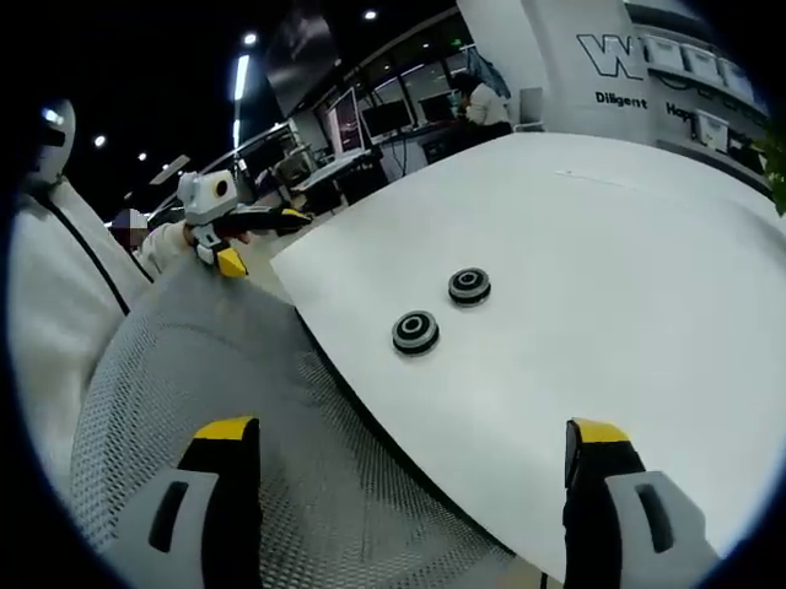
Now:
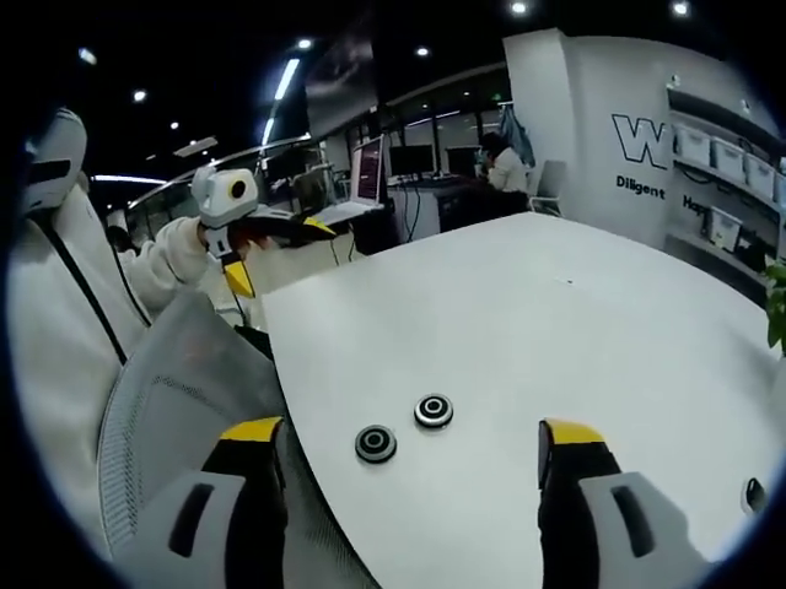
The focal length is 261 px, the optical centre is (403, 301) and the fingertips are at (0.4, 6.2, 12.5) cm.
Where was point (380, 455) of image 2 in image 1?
[421, 340]
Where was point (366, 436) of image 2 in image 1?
[403, 323]
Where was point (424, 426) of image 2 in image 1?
[460, 302]
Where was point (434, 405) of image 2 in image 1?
[468, 278]
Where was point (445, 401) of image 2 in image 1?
[479, 273]
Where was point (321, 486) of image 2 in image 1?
[360, 397]
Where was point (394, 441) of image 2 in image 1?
[435, 322]
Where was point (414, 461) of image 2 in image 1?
[457, 345]
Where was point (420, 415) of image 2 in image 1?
[455, 289]
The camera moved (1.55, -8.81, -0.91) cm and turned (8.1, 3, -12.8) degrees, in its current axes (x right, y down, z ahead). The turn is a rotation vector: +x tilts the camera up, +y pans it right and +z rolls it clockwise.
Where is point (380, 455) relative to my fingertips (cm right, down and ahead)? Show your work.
Same point in image 1: (421, 340)
Lens distortion: too large to triangulate
Estimated depth ≈ 22.7 cm
Right of the camera ≈ -2.3 cm
Down from the camera ≈ 15.3 cm
From the fingertips = (right, down, depth) - fingertips = (-2.3, 15.3, 22.7) - (0.4, 6.2, 12.5) = (-2.7, 9.1, 10.2) cm
Between the fingers? no
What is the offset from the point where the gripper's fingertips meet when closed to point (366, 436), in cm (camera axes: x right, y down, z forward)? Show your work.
Same point in image 1: (403, 323)
Lens distortion: too large to triangulate
Estimated depth ≈ 24.5 cm
Right of the camera ≈ -3.9 cm
Down from the camera ≈ 14.1 cm
From the fingertips = (right, down, depth) - fingertips = (-3.9, 14.1, 24.5) - (0.4, 6.2, 12.5) = (-4.3, 7.9, 12.0) cm
Between the fingers? no
